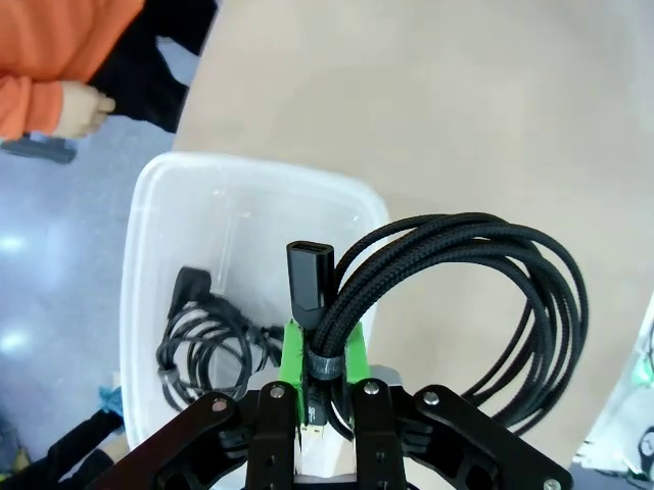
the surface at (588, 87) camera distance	31 cm
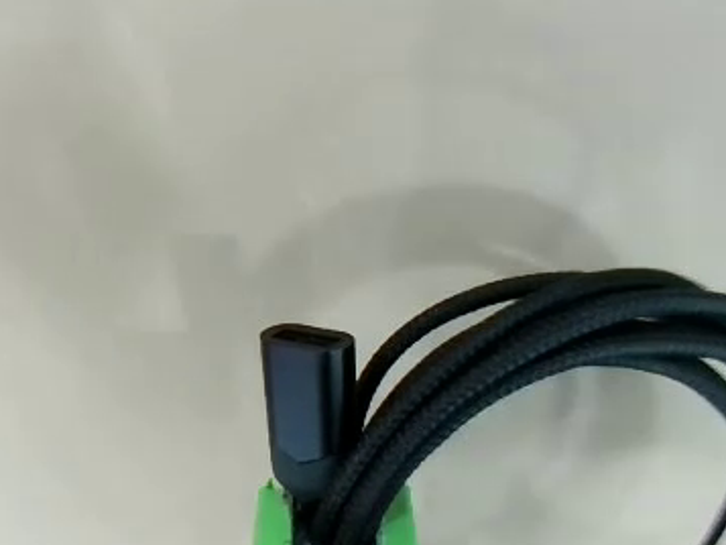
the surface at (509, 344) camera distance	12 cm
